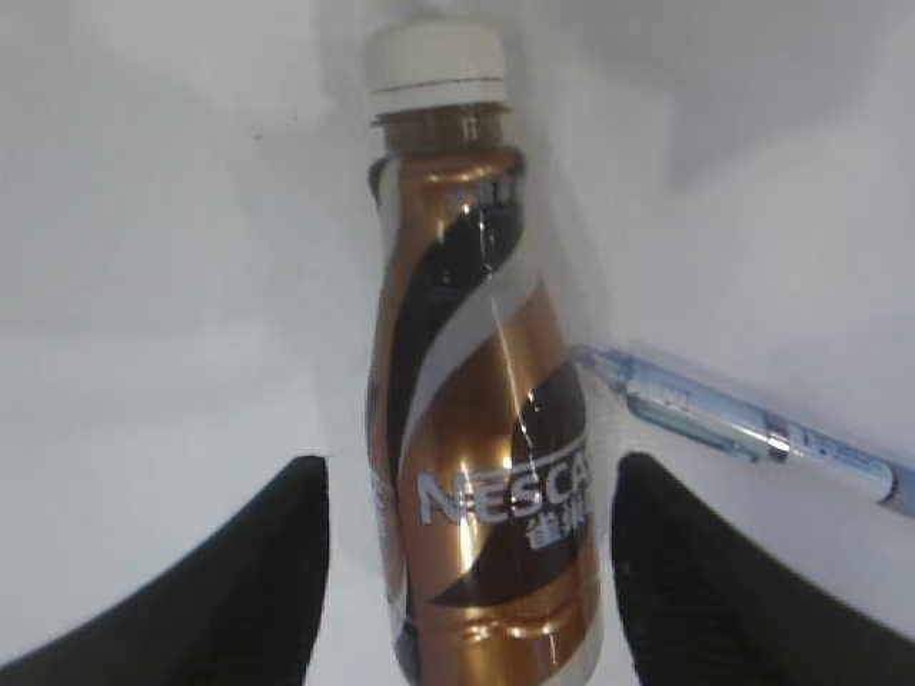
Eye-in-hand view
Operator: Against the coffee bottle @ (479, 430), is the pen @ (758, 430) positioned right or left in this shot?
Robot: Right.
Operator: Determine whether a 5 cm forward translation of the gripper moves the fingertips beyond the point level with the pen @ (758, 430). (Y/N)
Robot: N.
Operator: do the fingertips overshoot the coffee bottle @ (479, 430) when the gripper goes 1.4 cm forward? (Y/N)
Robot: N.
